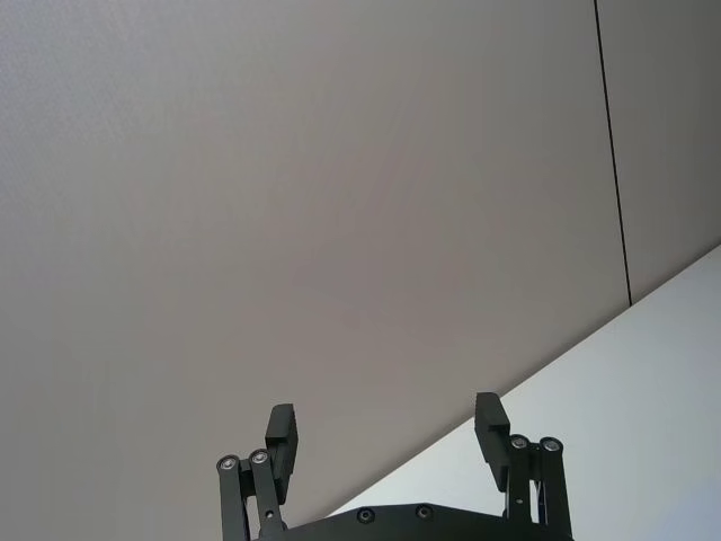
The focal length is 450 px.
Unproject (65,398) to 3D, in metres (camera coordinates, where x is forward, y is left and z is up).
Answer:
(0.281, 0.190, -0.086)

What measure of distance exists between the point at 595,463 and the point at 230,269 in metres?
0.32

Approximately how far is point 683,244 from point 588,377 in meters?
0.32

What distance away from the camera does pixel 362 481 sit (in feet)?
1.30

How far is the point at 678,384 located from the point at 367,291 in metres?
0.31

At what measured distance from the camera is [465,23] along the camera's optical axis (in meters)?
0.40

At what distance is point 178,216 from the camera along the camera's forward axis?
30.0 cm

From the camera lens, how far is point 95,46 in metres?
0.27

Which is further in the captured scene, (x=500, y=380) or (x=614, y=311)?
(x=614, y=311)

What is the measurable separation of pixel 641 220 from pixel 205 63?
549mm

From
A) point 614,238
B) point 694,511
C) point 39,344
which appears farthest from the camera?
point 614,238

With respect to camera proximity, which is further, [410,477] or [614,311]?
[614,311]

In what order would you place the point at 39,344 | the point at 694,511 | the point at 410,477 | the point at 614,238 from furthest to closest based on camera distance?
the point at 614,238 > the point at 410,477 > the point at 694,511 > the point at 39,344

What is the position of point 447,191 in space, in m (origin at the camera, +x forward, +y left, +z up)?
(0.410, -0.079, 0.067)

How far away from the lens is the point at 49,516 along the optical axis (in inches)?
11.19

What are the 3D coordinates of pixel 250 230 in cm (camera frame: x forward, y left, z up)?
(32.5, 8.2, 2.4)

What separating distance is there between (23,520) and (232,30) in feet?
1.13

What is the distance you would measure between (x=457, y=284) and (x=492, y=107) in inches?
6.82

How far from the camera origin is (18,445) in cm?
27.2

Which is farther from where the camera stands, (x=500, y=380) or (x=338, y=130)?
(x=500, y=380)

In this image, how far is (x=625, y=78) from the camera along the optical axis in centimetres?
52.0

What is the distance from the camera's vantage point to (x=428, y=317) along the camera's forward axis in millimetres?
417

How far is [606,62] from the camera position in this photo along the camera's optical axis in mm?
501
